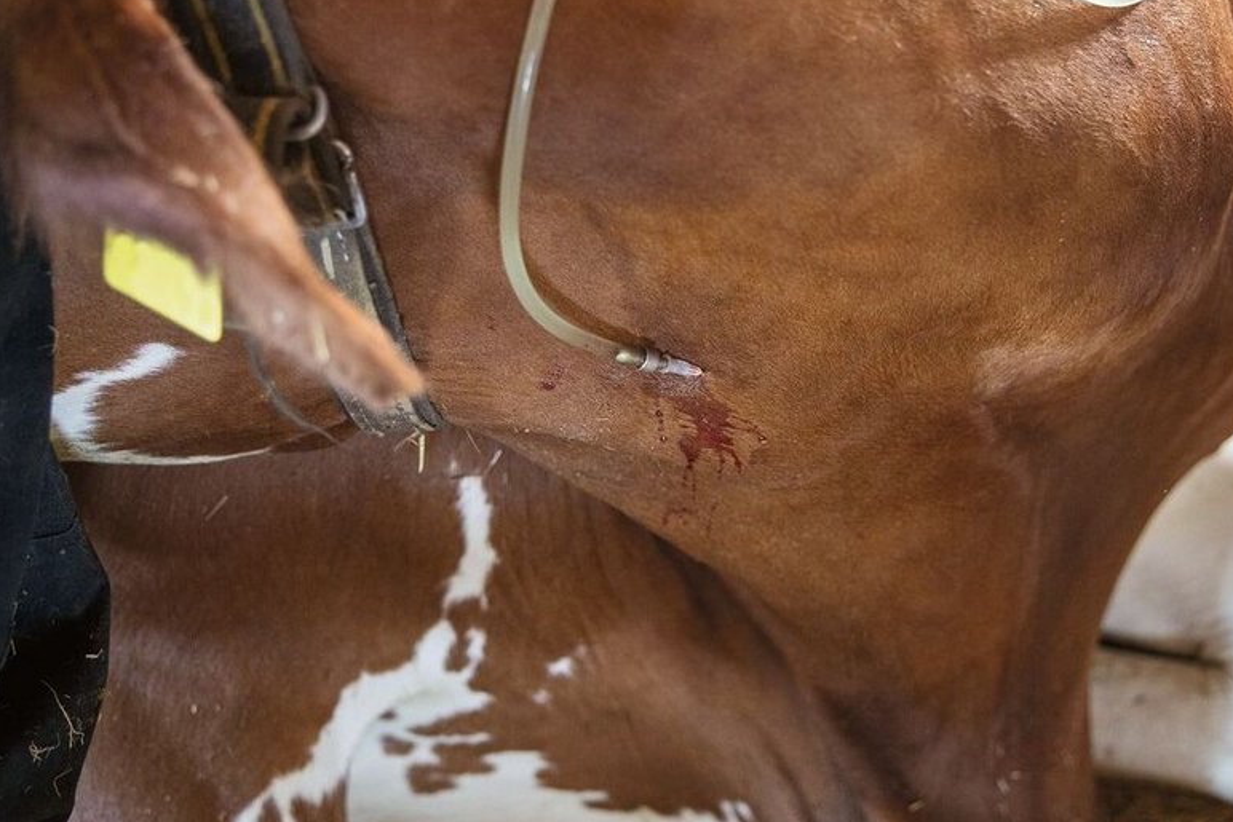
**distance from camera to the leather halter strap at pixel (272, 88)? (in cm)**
It's 104.3 cm away.

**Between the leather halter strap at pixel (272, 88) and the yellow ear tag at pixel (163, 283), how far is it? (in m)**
Just about 0.089 m.

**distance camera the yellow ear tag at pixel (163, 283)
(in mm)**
995 mm from the camera.

